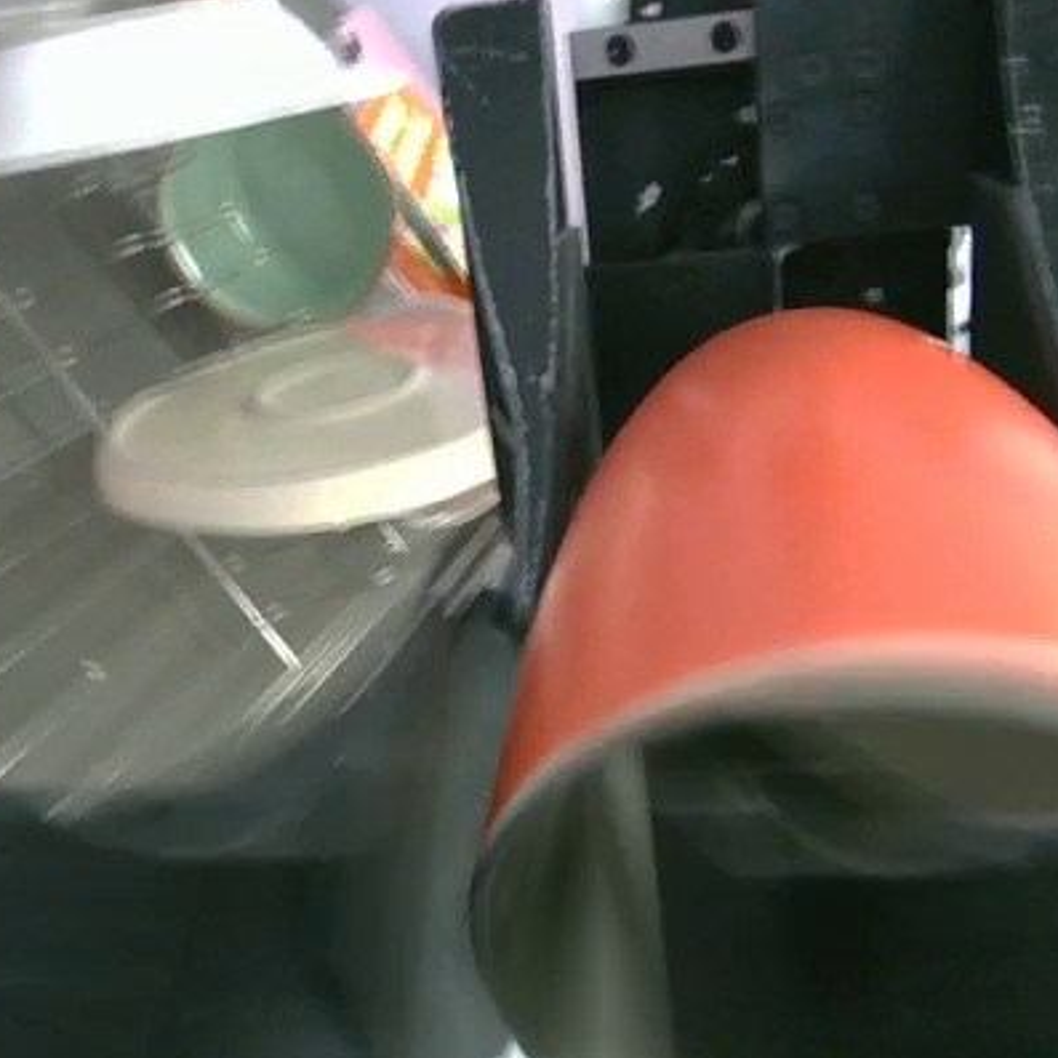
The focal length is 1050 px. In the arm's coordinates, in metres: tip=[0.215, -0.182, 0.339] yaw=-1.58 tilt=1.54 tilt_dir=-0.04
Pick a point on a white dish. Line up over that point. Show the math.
White dish: pixel (171, 73)
Going straight down, the gripper lands at: (537, 615)
Offset right in the picture ≈ -0.045 m
Offset up in the picture ≈ 0.258 m
Picture right, in the arm's axes = (cos(yaw), sin(yaw)) = (cos(-1.58), sin(-1.58)) = (-0.009, -1.000)
Picture up, in the arm's axes = (-sin(yaw), cos(yaw)) = (1.000, -0.009)
Move = offset right · picture right + offset up · picture up = -0.045 · (-0.009, -1.000) + 0.258 · (1.000, -0.009) = (0.258, 0.043) m
New position = tip + move = (0.215, -0.182) + (0.258, 0.043) = (0.473, -0.139) m
Distance to move = √(0.258² + 0.043²) = 0.262 m
Already lined up (within 0.02 m)? 0.262 ≥ 0.02, so no
